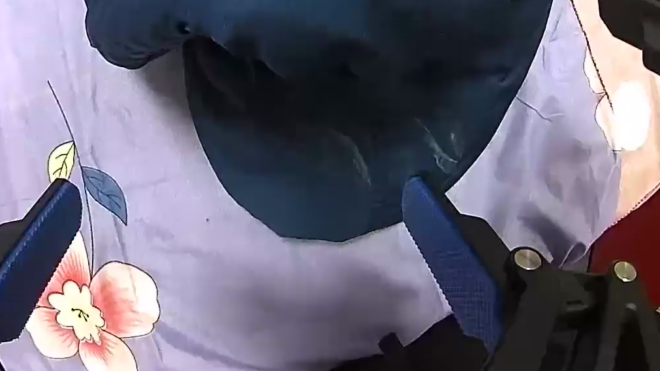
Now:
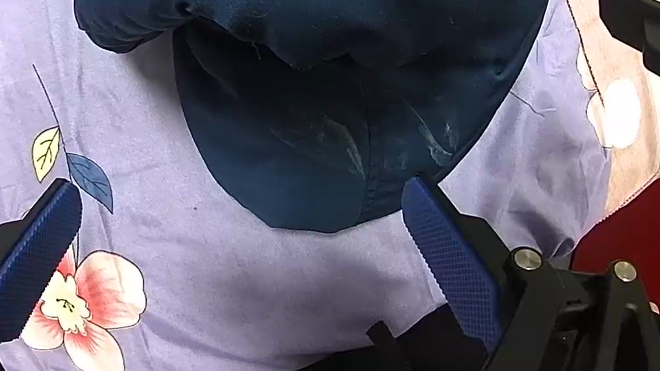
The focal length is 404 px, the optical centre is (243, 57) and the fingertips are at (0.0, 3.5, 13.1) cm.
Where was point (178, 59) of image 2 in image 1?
[189, 75]
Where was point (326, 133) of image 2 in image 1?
[332, 144]
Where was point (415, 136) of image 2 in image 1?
[420, 146]
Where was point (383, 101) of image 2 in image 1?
[386, 112]
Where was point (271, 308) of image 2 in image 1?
[283, 318]
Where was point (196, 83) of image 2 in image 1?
[206, 99]
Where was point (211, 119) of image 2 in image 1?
[222, 133]
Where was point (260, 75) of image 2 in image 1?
[267, 89]
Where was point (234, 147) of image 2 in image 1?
[244, 161]
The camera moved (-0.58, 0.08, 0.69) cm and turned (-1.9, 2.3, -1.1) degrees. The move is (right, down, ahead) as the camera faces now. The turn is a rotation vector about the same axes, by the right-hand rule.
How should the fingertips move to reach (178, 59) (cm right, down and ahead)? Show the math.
Same point in image 1: (189, 75)
Lens distortion: small
Without the rotation = (189, 75) rotated by (1.9, -2.3, 1.1) degrees = (172, 60)
Parallax in x = 172 - 178 = -6 px, too small to triangulate
Depth ~ 29.3 cm
Right of the camera = (x - centre x) * depth / focal length = (178 - 243) * 29.3 / 404 = -4.7 cm
Down from the camera = (y - centre y) * depth / focal length = (59 - 57) * 29.3 / 404 = 0.1 cm
Offset = (right, down, depth) - fingertips = (-4.7, 0.1, 29.3) - (0.0, 3.5, 13.1) = (-4.7, -3.4, 16.2) cm
Between the fingers? no
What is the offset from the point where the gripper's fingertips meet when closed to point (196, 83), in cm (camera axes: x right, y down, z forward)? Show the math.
Same point in image 1: (206, 99)
Lens distortion: small
Without the rotation = (206, 99) rotated by (1.9, -2.3, 1.1) degrees = (189, 85)
Parallax in x = 189 - 196 = -7 px, too small to triangulate
Depth ~ 27.9 cm
Right of the camera = (x - centre x) * depth / focal length = (196 - 243) * 27.9 / 404 = -3.2 cm
Down from the camera = (y - centre y) * depth / focal length = (83 - 57) * 27.9 / 404 = 1.8 cm
Offset = (right, down, depth) - fingertips = (-3.2, 1.8, 27.9) - (0.0, 3.5, 13.1) = (-3.2, -1.7, 14.8) cm
Between the fingers? no
